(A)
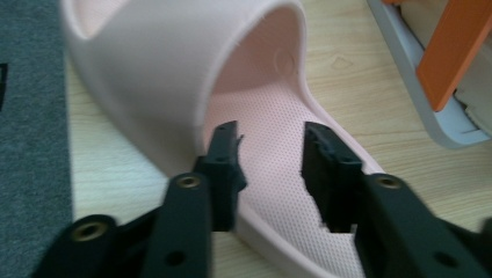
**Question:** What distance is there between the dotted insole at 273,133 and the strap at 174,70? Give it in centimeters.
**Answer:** 8.1 cm

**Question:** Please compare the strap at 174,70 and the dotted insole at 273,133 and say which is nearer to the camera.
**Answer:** The strap

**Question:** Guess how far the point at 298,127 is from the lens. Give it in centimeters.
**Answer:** 17.1 cm

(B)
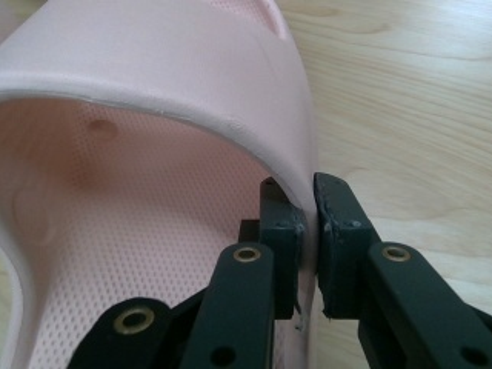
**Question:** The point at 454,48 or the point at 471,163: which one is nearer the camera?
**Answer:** The point at 471,163

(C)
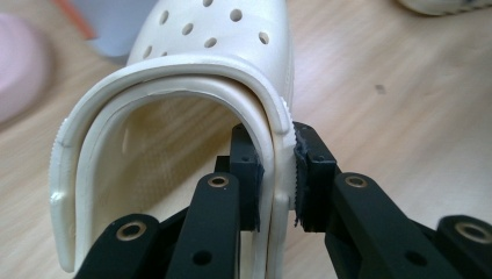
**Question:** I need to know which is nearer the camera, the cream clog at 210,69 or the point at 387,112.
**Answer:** The cream clog at 210,69

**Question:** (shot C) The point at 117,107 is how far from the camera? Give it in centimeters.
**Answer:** 8.8 cm

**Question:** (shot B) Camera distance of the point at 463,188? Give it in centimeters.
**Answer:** 15.8 cm

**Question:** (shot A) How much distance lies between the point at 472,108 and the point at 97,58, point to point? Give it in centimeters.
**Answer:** 27.1 cm

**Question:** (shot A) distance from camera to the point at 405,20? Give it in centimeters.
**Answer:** 22.5 cm

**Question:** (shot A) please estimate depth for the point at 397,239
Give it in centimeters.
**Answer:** 5.4 cm

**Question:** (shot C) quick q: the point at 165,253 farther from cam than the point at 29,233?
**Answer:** No

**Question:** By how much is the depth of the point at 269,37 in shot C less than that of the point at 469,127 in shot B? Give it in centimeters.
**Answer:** 5.5 cm

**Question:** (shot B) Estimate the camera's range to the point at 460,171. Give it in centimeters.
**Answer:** 16.1 cm

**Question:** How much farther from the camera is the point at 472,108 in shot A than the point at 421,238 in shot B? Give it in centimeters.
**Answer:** 4.8 cm

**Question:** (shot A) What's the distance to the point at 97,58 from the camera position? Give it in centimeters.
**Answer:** 13.5 cm

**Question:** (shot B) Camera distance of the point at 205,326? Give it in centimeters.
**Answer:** 5.3 cm

